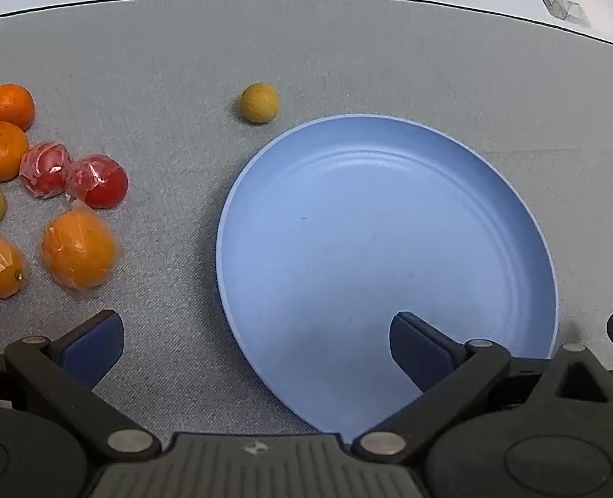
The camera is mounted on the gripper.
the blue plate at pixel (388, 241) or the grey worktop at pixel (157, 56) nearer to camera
the blue plate
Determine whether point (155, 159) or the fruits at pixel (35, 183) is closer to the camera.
the fruits at pixel (35, 183)
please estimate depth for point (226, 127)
27.4 cm
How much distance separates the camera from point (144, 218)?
23.0 cm
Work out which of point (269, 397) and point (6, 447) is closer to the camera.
point (6, 447)
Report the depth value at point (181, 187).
24.5 cm
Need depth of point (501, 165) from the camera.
30.8 cm
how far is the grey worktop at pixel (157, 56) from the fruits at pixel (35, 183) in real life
14.9 cm
